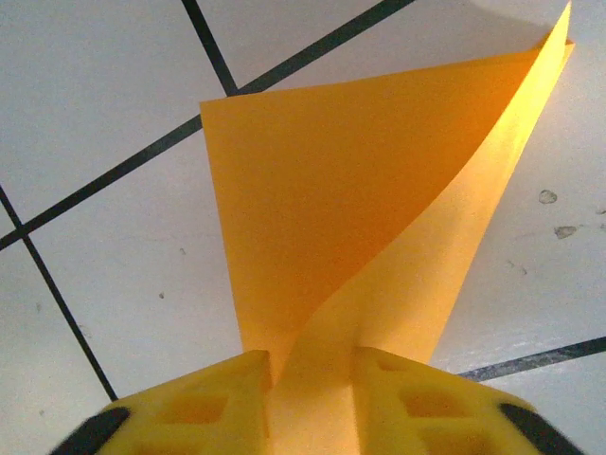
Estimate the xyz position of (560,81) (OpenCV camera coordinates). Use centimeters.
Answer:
(5.9, -3.4, 8.5)

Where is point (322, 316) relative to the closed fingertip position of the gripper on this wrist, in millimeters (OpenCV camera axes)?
(3, -12, 6)

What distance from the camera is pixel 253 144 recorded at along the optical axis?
0.346 ft

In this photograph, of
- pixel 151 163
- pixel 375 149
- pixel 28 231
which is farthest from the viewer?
pixel 28 231

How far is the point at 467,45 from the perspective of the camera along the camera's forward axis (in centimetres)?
8.8

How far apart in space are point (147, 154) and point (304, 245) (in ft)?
0.191

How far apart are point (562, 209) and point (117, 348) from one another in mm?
150

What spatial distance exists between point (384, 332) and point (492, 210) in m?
0.042

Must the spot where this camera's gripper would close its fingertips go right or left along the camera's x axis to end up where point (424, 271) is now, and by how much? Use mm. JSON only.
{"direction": "right", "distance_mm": 29}

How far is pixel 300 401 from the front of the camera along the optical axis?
0.104 m

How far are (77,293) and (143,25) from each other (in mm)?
96

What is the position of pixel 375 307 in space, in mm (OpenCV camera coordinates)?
(19, 20, 97)

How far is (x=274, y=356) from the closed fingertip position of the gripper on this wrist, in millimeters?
27

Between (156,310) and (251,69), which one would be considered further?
(156,310)

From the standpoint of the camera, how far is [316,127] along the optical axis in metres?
0.098

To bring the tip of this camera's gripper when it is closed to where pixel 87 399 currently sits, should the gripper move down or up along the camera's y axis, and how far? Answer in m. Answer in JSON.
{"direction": "down", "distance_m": 0.033}

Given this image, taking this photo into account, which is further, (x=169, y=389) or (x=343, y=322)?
(x=343, y=322)

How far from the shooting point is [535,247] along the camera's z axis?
0.309 ft

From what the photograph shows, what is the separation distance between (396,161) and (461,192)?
0.69 inches

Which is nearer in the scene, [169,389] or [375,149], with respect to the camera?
[169,389]

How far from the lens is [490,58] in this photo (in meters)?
0.087

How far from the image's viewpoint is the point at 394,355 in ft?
0.271

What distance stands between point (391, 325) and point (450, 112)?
55 mm

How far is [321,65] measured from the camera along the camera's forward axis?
0.322 feet

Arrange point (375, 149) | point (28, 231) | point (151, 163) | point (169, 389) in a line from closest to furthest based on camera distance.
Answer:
point (169, 389)
point (375, 149)
point (151, 163)
point (28, 231)

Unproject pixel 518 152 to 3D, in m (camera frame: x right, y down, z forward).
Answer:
(0.052, -0.019, 0.090)

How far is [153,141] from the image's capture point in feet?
0.381
